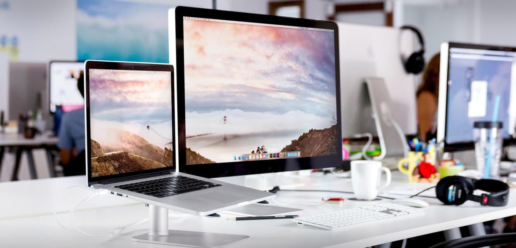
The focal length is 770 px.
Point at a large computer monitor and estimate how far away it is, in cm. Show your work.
Pixel: (255, 92)
Opposite edges: (170, 34), (340, 151)
Size in the image = √((340 - 170)² + (151 - 34)²) = 206 px
Physical size ≈ 48.7 cm
Depth = focal length · physical size / size in the image = 770 · 48.7 / 206 = 182.0 cm
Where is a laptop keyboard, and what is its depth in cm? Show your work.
Pixel: (167, 186)
Opposite edges: (114, 187), (220, 185)
Size in the image = √((220 - 114)² + (187 - 185)²) = 106 px
Physical size ≈ 21.5 cm
Depth = focal length · physical size / size in the image = 770 · 21.5 / 106 = 156.2 cm
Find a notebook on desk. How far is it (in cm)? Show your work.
Pixel: (145, 141)
Opposite edges: (84, 65), (205, 214)
Size in the image = √((205 - 84)² + (214 - 65)²) = 192 px
Physical size ≈ 39.3 cm
Depth = focal length · physical size / size in the image = 770 · 39.3 / 192 = 157.6 cm
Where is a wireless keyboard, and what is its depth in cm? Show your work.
Pixel: (356, 215)
Opposite edges: (293, 220), (425, 208)
Size in the image = √((425 - 293)² + (220 - 208)²) = 133 px
Physical size ≈ 29.0 cm
Depth = focal length · physical size / size in the image = 770 · 29.0 / 133 = 167.9 cm
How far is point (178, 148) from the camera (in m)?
1.705
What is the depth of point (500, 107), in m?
2.534
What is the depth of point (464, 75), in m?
2.393
